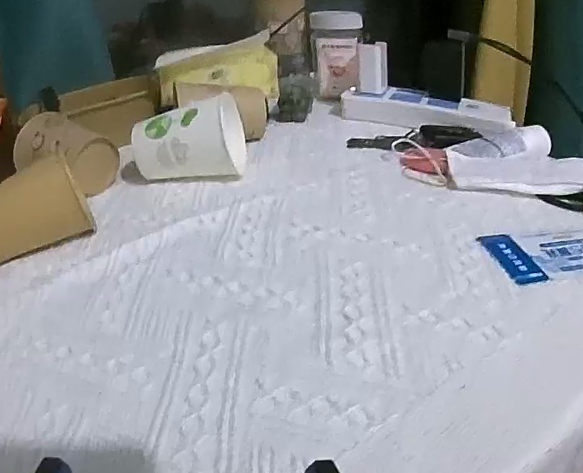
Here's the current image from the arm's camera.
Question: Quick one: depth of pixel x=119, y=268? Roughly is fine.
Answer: 0.29 m

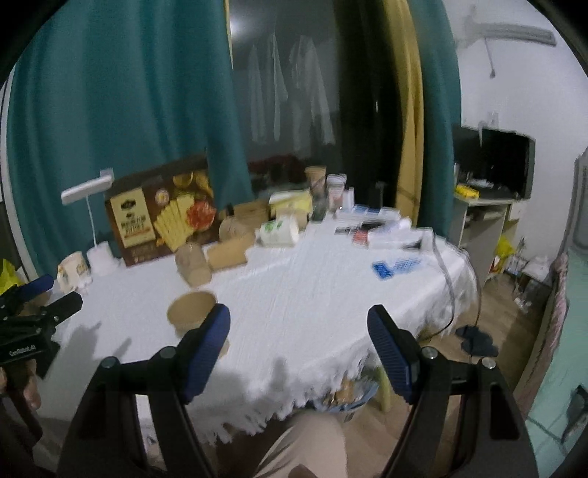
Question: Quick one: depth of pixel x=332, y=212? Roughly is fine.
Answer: 0.75 m

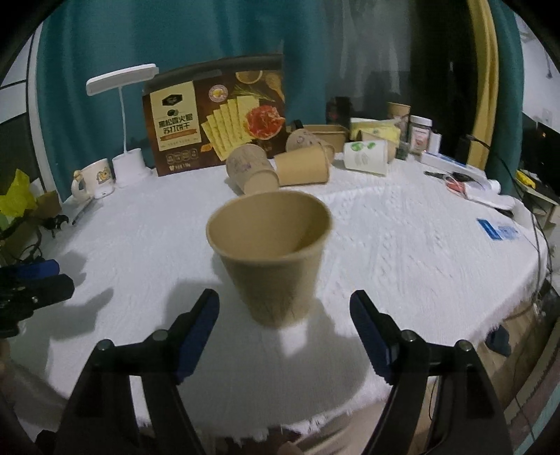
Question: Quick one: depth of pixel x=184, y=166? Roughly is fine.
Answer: 0.46 m

